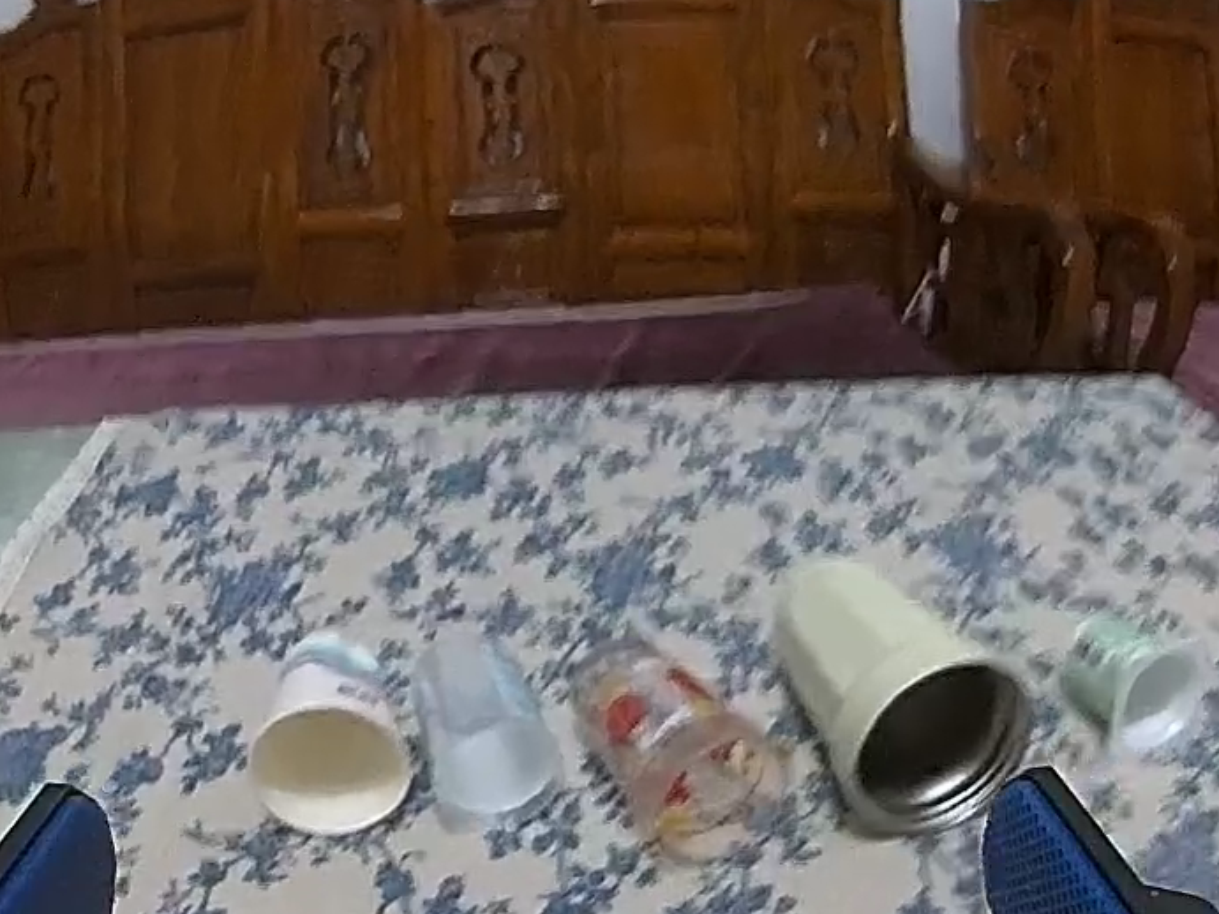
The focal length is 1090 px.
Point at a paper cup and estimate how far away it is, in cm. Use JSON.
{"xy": [334, 766], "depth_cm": 46.6}
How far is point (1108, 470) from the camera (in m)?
0.775
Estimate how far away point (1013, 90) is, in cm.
149.0
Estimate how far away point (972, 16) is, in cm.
146.3
